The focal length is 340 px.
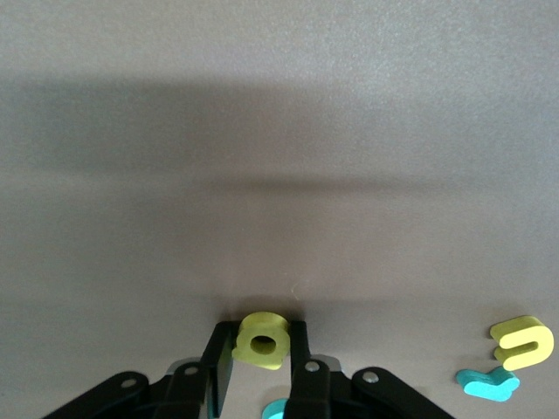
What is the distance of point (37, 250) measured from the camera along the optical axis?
0.455 feet

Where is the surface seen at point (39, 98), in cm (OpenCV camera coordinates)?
(-8.5, -4.1, 11.8)

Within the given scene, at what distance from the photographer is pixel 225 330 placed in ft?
0.50

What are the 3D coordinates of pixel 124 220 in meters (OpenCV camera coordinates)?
(-0.063, 0.003, 0.135)

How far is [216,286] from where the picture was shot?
14.7 centimetres

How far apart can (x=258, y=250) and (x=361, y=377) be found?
2.41 inches

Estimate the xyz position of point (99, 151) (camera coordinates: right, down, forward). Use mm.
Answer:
(-68, -23, 125)

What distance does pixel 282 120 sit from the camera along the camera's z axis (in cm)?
12.3

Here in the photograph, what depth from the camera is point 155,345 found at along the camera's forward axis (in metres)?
0.16

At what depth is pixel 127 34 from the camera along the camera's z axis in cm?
11.2

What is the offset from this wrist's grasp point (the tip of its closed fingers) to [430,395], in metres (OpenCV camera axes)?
(0.087, 0.033, 0.010)

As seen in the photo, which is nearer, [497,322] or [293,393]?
[293,393]

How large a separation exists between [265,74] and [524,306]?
15.5 cm

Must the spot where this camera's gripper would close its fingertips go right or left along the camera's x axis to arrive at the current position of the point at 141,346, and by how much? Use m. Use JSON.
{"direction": "left", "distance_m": 0.056}

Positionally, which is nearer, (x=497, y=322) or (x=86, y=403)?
(x=86, y=403)

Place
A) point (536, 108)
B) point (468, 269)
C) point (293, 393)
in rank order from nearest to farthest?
point (293, 393) < point (536, 108) < point (468, 269)

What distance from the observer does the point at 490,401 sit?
0.582ft

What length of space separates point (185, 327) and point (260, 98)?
106 mm

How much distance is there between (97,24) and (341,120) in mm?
89

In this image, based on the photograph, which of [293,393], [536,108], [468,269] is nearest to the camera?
[293,393]

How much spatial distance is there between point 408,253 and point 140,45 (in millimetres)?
129

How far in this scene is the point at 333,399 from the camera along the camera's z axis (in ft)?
0.35

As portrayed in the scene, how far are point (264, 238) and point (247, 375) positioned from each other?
0.07 meters

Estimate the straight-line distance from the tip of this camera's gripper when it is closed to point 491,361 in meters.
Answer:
0.12

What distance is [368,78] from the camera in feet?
0.39

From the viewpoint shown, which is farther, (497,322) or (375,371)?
(497,322)

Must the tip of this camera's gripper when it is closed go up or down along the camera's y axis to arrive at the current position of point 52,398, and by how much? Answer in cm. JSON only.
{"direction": "down", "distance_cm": 3.0}
